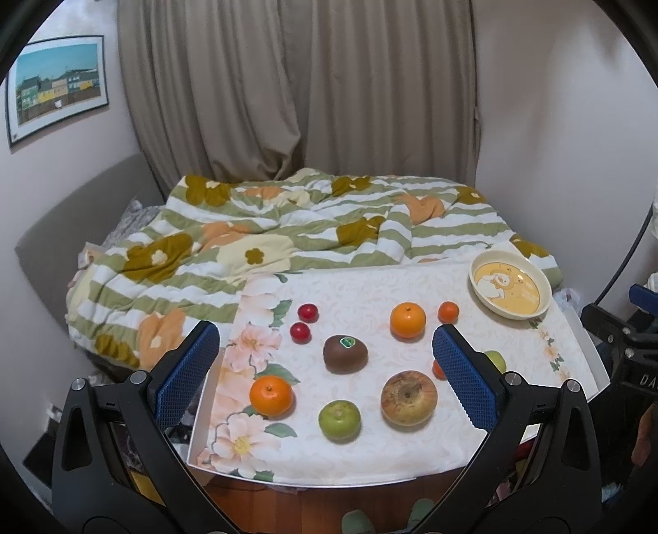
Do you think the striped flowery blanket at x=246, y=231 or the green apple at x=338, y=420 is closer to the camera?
the green apple
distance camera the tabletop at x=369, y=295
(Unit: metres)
0.465 m
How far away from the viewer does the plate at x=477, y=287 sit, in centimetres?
40.2 cm
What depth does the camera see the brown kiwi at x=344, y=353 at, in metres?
0.328 m
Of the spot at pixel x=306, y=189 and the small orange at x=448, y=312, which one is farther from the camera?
the spot at pixel x=306, y=189
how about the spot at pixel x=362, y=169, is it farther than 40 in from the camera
yes
